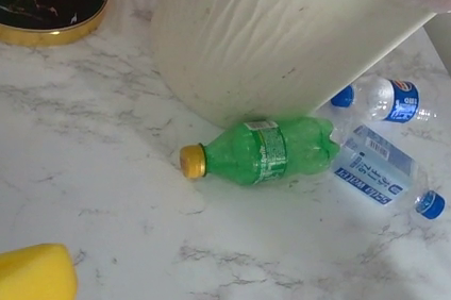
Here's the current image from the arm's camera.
Does the blue cap at 431,206 come before or after the image centre in a right-to-left scan?

Before.

Moving a pointer leftward across the image, is the green bottle at 257,151 reached after the blue cap at 431,206?

Yes.

